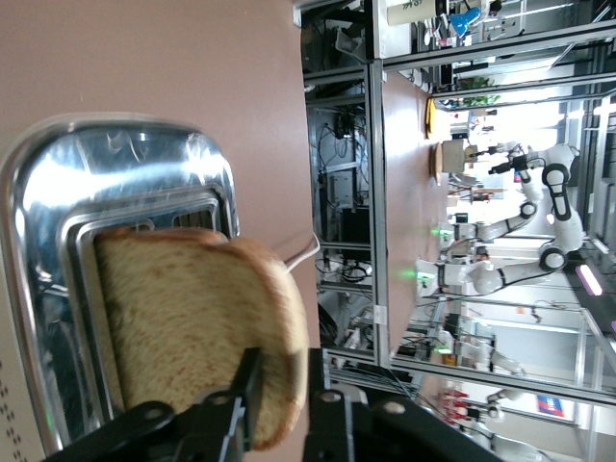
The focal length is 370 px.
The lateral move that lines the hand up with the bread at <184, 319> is 4.7 centimeters to the left.
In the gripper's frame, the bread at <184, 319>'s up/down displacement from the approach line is 1.9 centimeters up.
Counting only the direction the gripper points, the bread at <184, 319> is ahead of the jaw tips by 1.1 centimeters.
